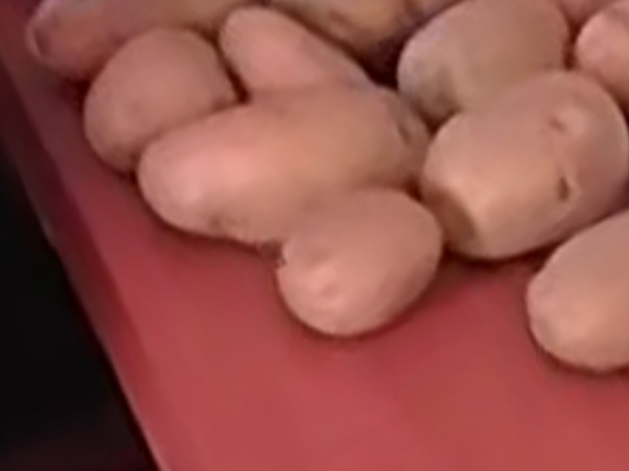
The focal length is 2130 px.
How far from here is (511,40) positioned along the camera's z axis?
79.2 centimetres

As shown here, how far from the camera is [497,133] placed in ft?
2.352

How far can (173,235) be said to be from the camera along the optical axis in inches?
29.83

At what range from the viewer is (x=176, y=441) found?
730 mm

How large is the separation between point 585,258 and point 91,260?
215 mm

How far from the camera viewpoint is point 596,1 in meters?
0.846

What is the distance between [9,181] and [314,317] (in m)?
0.303

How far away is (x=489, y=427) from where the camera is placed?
0.669 meters

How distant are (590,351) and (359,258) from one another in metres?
0.080

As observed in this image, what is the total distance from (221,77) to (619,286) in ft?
0.648

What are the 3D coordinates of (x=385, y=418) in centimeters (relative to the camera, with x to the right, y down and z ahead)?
(2.2, 5.8, 68.1)

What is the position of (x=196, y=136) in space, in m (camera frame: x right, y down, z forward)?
(-0.040, -0.033, 0.734)

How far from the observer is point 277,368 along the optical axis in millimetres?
713

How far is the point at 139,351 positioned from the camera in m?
0.744

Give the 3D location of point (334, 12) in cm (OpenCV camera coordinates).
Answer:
(0.8, -8.7, 83.8)

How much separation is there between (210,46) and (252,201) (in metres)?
0.101

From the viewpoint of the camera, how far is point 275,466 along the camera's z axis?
27.30 inches

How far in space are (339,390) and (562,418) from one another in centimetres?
7.5
